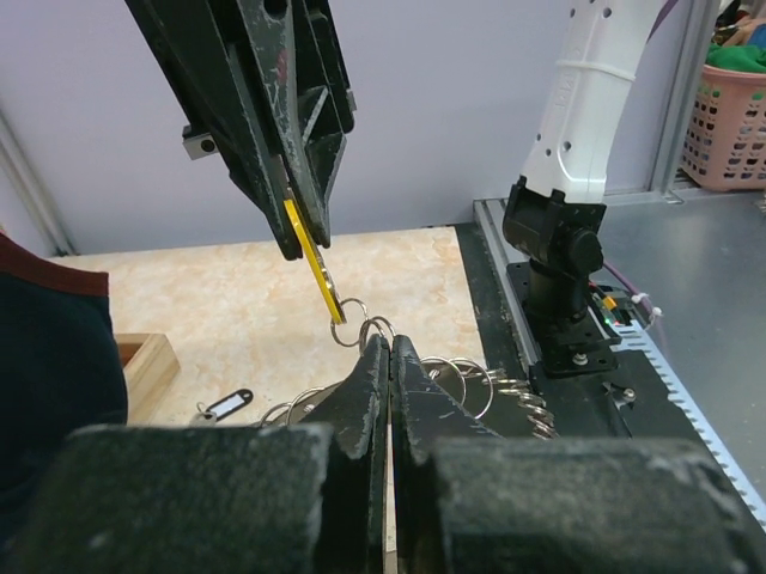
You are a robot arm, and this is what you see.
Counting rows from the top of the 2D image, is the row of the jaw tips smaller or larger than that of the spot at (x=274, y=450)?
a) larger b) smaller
b) smaller

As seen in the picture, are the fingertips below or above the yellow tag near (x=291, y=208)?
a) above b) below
b) below

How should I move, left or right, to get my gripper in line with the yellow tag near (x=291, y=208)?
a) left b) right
a) left

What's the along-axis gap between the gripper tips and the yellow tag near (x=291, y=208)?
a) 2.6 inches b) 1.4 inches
b) 1.4 inches

